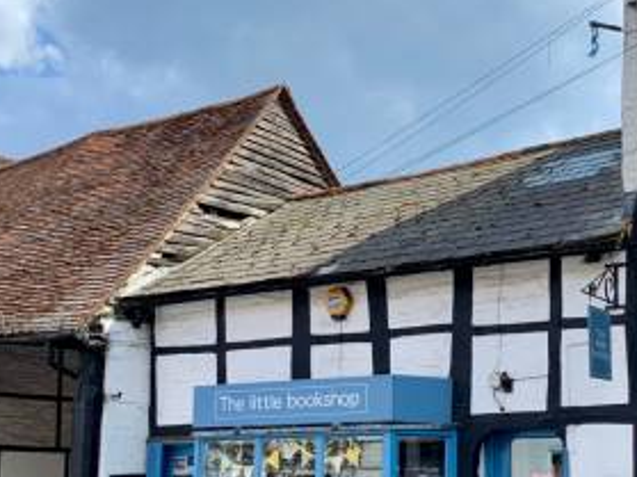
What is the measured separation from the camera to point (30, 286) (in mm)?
17479

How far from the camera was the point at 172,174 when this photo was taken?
62.7 ft

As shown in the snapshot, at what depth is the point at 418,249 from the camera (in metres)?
13.6

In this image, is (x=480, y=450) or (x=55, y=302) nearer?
(x=480, y=450)

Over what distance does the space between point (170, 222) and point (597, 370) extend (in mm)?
7562

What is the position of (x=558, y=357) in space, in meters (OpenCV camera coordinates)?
(2.33, 1.16, 12.19)

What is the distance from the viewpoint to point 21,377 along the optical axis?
2045 centimetres

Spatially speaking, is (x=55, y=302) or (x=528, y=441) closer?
(x=528, y=441)

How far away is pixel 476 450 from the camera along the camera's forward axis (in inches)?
495

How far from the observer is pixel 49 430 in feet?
67.9

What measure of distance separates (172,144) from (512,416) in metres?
9.65

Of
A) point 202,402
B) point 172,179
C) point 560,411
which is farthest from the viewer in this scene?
point 172,179

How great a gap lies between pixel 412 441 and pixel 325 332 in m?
2.16

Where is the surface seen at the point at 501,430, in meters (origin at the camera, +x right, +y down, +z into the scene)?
(1.81, 1.90, 12.42)

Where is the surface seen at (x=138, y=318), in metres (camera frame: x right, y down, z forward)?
(-2.22, 1.00, 16.02)

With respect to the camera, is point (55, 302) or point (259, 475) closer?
point (259, 475)

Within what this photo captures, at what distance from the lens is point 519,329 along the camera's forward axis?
41.1 feet

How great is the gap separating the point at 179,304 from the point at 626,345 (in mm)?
6217

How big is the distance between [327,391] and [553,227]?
282 centimetres

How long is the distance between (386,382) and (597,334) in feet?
7.25

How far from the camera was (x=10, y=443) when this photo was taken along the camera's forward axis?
20.0m

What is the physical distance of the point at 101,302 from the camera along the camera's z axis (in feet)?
51.5

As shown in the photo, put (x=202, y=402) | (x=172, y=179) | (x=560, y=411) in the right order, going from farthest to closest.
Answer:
(x=172, y=179)
(x=202, y=402)
(x=560, y=411)
